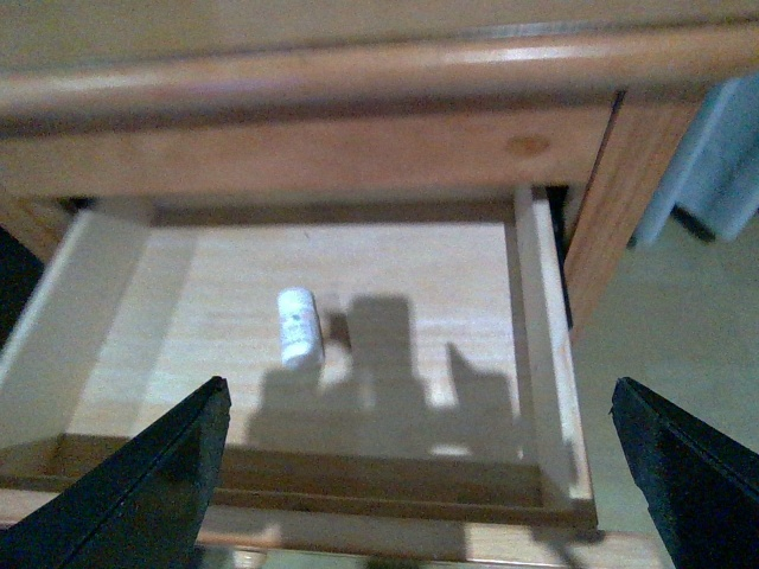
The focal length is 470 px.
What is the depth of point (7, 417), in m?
0.30
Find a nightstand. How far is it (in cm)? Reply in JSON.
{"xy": [357, 142], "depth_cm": 23.8}
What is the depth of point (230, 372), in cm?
35.4
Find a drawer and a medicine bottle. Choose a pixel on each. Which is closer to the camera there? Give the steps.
Drawer: at (540, 357), depth ~ 28.6 cm
Medicine bottle: at (299, 328), depth ~ 32.0 cm
Compare the depths: 28.6 < 32.0
Closer to the camera: drawer
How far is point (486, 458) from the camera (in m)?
0.30
